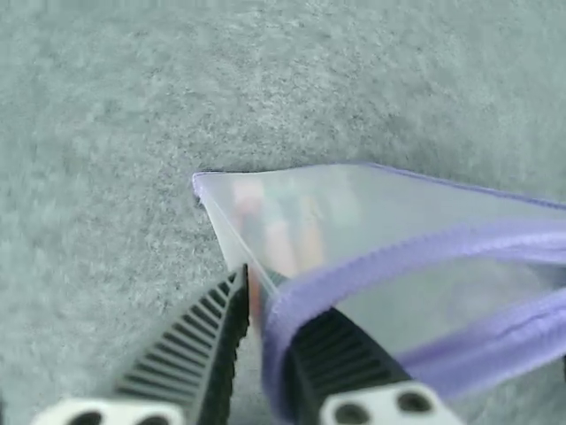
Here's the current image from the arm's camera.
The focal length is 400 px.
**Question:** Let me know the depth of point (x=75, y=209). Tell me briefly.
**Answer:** It's roughly 273 millimeters from the lens.

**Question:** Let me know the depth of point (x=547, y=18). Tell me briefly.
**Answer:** It's roughly 358 millimeters from the lens.

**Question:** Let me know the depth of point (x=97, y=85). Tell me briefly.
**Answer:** It's roughly 285 millimeters from the lens.

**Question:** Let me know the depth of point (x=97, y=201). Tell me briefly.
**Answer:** It's roughly 276 millimeters from the lens.

